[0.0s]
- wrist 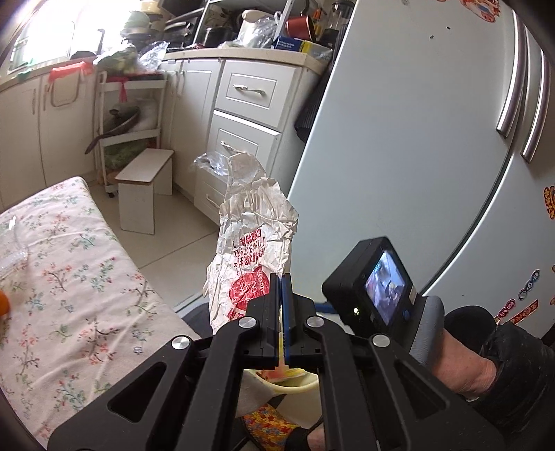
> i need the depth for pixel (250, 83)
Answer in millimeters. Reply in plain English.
The estimated depth of pixel (250, 83) from the camera is 586 millimeters.
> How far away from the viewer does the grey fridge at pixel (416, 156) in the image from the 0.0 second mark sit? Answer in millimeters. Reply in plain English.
Seen from the camera, the grey fridge at pixel (416, 156) in the image from the 0.0 second mark lies at a depth of 301 millimeters.
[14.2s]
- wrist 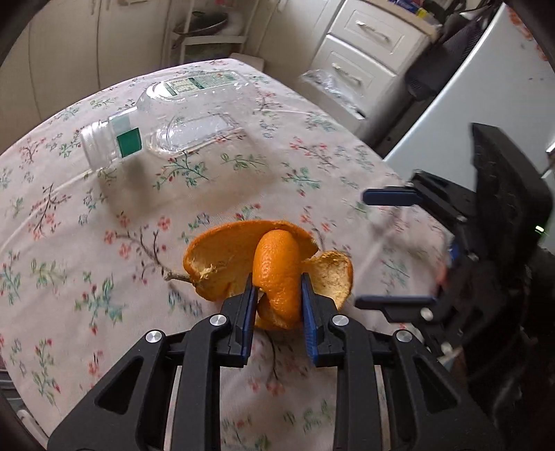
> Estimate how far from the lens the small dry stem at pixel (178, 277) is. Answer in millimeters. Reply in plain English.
The distance from the camera to the small dry stem at pixel (178, 277) is 123 millimeters.
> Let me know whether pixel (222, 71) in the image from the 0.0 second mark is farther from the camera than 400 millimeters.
yes
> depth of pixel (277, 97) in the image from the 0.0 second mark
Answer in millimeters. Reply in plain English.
Along the camera's viewing axis, pixel (277, 97) in the image from the 0.0 second mark is 558 millimeters out.
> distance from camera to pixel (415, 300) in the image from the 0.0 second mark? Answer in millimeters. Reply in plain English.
Along the camera's viewing axis, pixel (415, 300) in the image from the 0.0 second mark is 148 millimeters out.
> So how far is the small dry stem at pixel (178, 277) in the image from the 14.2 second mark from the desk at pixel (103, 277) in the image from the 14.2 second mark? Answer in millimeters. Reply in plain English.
The segment joining the small dry stem at pixel (178, 277) in the image from the 14.2 second mark and the desk at pixel (103, 277) in the image from the 14.2 second mark has a length of 56 millimeters.
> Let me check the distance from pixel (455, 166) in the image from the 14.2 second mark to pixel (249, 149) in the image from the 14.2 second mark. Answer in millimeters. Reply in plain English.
Measured point to point, pixel (455, 166) in the image from the 14.2 second mark and pixel (249, 149) in the image from the 14.2 second mark are 606 millimeters apart.
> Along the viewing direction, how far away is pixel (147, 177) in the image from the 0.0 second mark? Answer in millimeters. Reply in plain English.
Pixel (147, 177) in the image from the 0.0 second mark lies at roughly 695 millimeters from the camera.
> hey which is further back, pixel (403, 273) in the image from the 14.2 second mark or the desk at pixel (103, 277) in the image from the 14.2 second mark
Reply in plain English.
When pixel (403, 273) in the image from the 14.2 second mark and the desk at pixel (103, 277) in the image from the 14.2 second mark are compared by camera distance, the farther is pixel (403, 273) in the image from the 14.2 second mark.
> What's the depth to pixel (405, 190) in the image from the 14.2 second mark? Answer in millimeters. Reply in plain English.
The distance between the lens and pixel (405, 190) in the image from the 14.2 second mark is 171 millimeters.
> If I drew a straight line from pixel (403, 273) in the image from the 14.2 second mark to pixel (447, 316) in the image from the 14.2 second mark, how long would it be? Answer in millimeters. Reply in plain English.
In the real scene, pixel (403, 273) in the image from the 14.2 second mark and pixel (447, 316) in the image from the 14.2 second mark are separated by 97 millimeters, point to point.
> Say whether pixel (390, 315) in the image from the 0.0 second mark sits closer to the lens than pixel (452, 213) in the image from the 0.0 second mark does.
yes
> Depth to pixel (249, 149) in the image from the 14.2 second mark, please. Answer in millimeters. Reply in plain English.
The camera sees pixel (249, 149) in the image from the 14.2 second mark at a depth of 203 millimeters.
